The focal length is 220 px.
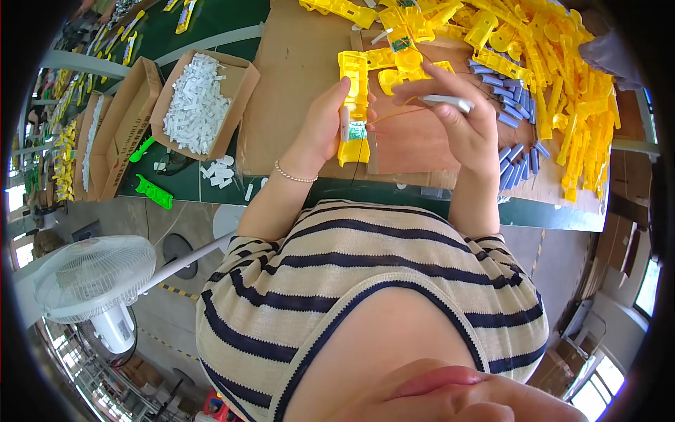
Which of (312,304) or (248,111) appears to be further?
(248,111)

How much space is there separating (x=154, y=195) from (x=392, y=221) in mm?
592

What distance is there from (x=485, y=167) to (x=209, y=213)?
137.9 cm

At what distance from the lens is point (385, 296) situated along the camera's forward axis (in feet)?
0.611

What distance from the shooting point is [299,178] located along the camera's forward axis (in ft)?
0.955

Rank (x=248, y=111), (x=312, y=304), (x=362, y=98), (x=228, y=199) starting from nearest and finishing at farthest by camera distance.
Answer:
(x=312, y=304) → (x=362, y=98) → (x=248, y=111) → (x=228, y=199)

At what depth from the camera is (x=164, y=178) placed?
432 millimetres

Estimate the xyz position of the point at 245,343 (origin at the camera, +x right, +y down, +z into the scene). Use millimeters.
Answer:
(-82, 118, 155)

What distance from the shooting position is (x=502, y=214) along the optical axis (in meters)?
0.410

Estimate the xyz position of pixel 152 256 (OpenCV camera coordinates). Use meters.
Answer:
(-0.381, 0.091, 0.317)

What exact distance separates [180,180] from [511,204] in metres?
0.826

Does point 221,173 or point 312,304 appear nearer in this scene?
point 312,304

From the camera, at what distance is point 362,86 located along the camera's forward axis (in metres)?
0.271

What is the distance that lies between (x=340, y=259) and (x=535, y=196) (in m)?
0.563

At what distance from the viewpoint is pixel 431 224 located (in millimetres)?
257

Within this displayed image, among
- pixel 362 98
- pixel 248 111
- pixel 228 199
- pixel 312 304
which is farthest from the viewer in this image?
pixel 228 199

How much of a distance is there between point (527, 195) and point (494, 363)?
47.3 centimetres

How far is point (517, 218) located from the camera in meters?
0.419

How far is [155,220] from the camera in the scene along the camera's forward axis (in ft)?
3.602

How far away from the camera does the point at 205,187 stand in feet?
1.422

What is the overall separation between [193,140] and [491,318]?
56.4 cm

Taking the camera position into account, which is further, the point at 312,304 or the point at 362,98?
the point at 362,98

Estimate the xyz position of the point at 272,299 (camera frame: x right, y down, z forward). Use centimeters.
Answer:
(-6.2, 8.5, 19.1)
